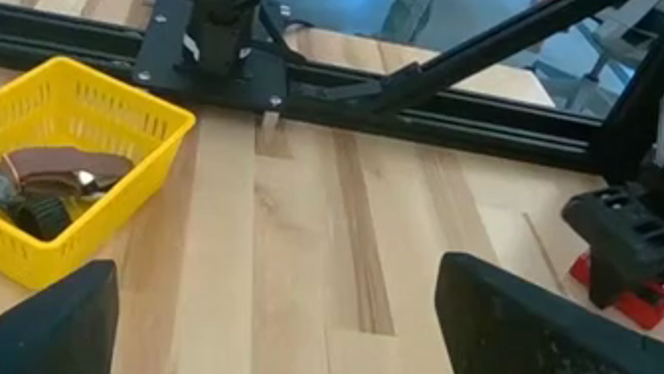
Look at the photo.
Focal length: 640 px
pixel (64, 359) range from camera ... 7.5 cm
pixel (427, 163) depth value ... 55.3 cm
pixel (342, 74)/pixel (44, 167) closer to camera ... pixel (44, 167)
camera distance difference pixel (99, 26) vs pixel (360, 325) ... 15.6 cm
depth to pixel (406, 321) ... 40.7 cm
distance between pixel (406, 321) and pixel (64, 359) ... 34.6 cm
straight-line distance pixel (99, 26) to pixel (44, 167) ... 23.7 cm
